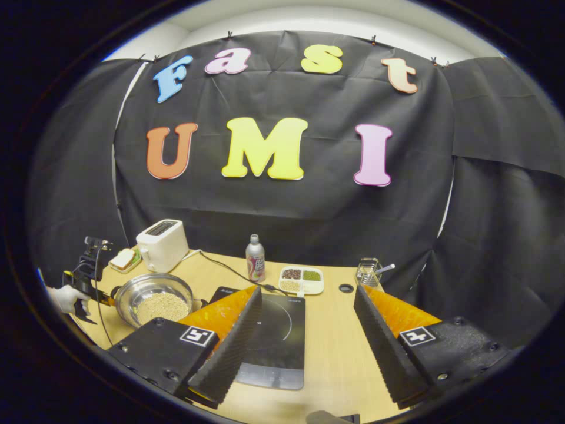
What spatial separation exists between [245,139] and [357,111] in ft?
1.630

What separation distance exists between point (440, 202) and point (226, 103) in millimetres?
1104

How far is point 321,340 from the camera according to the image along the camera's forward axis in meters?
0.365

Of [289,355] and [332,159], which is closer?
[289,355]

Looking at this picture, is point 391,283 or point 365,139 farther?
point 391,283

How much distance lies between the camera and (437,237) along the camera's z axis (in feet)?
2.163

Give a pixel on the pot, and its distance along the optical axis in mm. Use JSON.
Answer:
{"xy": [155, 284], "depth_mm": 462}

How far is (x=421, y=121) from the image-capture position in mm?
584

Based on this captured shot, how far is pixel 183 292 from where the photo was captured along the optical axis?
460 millimetres

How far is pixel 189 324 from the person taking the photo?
3.13 inches

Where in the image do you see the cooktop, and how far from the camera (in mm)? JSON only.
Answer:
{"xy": [275, 335], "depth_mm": 354}

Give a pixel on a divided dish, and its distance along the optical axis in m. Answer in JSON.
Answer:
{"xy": [301, 281], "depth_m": 0.617}

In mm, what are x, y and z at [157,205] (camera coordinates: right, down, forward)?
(-668, -45, 842)

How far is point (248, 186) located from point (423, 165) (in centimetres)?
76.9

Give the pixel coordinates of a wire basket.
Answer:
(368, 272)

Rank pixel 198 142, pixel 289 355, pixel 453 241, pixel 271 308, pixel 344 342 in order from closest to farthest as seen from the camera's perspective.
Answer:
pixel 289 355 < pixel 344 342 < pixel 271 308 < pixel 453 241 < pixel 198 142

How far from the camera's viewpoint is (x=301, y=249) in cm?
82.2

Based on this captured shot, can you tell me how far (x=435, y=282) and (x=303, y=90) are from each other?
45.88 inches

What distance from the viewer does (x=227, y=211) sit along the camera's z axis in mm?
812

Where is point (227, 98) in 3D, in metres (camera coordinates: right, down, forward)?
(-0.275, -0.592, 0.702)

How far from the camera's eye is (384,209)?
718 millimetres
